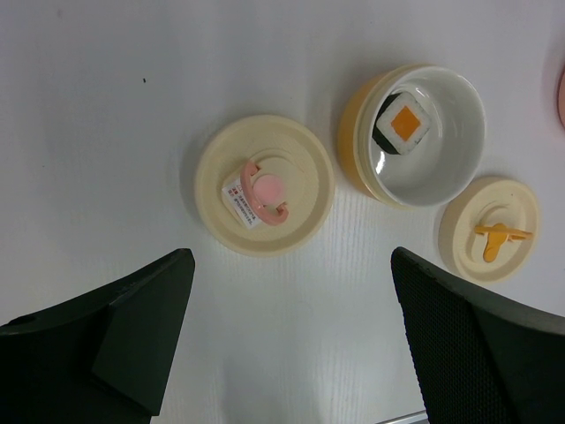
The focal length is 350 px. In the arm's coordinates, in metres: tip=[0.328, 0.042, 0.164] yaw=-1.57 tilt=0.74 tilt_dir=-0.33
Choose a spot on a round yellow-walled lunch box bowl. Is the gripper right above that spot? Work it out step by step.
Round yellow-walled lunch box bowl: at (441, 168)
Going straight down, the gripper lands at: (245, 209)
Offset right in the picture ≈ 0.175 m
Offset up in the picture ≈ 0.028 m
Picture right, in the arm's axes = (cos(yaw), sin(yaw)) = (cos(-1.57), sin(-1.57)) = (0.001, -1.000)
Picture up, in the arm's axes = (-sin(yaw), cos(yaw)) = (1.000, 0.001)
Move = offset right × picture right + offset up × picture up = 0.175 × (0.001, -1.000) + 0.028 × (1.000, 0.001) = (0.028, -0.175) m
Target = tip + move = (0.328, 0.042) + (0.028, -0.175) = (0.356, -0.133) m
Distance to move = √(0.028² + (-0.175)²) = 0.177 m
Lined up (within 0.02 m)? 0.177 ≥ 0.02, so no
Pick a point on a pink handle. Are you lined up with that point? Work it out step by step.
Pink handle: at (252, 194)
Going straight down, the gripper lands at: (245, 209)
Offset right in the picture ≈ 0.004 m
Offset up in the picture ≈ 0.012 m
Picture right, in the arm's axes = (cos(yaw), sin(yaw)) = (cos(-1.57), sin(-1.57)) = (0.001, -1.000)
Picture up, in the arm's axes = (-sin(yaw), cos(yaw)) = (1.000, 0.001)
Move = offset right × picture right + offset up × picture up = 0.004 × (0.001, -1.000) + 0.012 × (1.000, 0.001) = (0.012, -0.004) m
Target = tip + move = (0.328, 0.042) + (0.012, -0.004) = (0.340, 0.038) m
Distance to move = √(0.012² + (-0.004)²) = 0.013 m
Lined up (within 0.02 m)? 0.013 < 0.02, so yes
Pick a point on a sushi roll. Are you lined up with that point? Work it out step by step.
Sushi roll: at (404, 124)
Going straight down, the gripper lands at: (245, 209)
Offset right in the picture ≈ 0.129 m
Offset up in the picture ≈ 0.065 m
Picture right, in the arm's axes = (cos(yaw), sin(yaw)) = (cos(-1.57), sin(-1.57)) = (0.001, -1.000)
Picture up, in the arm's axes = (-sin(yaw), cos(yaw)) = (1.000, 0.001)
Move = offset right × picture right + offset up × picture up = 0.129 × (0.001, -1.000) + 0.065 × (1.000, 0.001) = (0.065, -0.129) m
Target = tip + move = (0.328, 0.042) + (0.065, -0.129) = (0.393, -0.087) m
Distance to move = √(0.065² + (-0.129)²) = 0.144 m
Lined up (within 0.02 m)? 0.144 ≥ 0.02, so no
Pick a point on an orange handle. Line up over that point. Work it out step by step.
Orange handle: at (492, 230)
Going straight down, the gripper lands at: (245, 209)
Offset right in the picture ≈ 0.251 m
Offset up in the picture ≈ -0.037 m
Picture right, in the arm's axes = (cos(yaw), sin(yaw)) = (cos(-1.57), sin(-1.57)) = (0.001, -1.000)
Picture up, in the arm's axes = (-sin(yaw), cos(yaw)) = (1.000, 0.001)
Move = offset right × picture right + offset up × picture up = 0.251 × (0.001, -1.000) + (-0.037) × (1.000, 0.001) = (-0.037, -0.251) m
Target = tip + move = (0.328, 0.042) + (-0.037, -0.251) = (0.291, -0.209) m
Distance to move = √((-0.037)² + (-0.251)²) = 0.254 m
Lined up before moving (within 0.02 m)? 0.254 ≥ 0.02, so no
